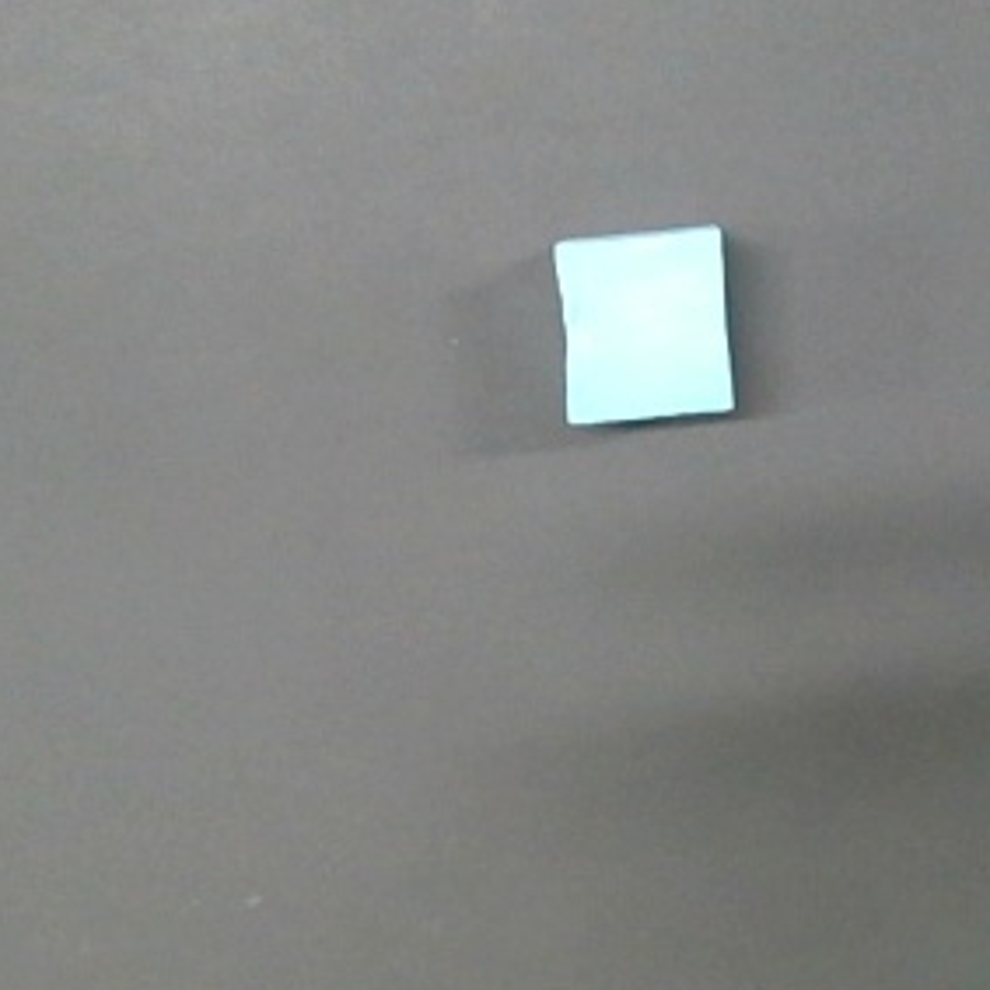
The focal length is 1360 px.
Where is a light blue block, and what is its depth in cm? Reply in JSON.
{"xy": [641, 292], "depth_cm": 46.1}
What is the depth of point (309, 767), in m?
0.58
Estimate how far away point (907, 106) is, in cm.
49.4
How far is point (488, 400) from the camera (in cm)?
53.0
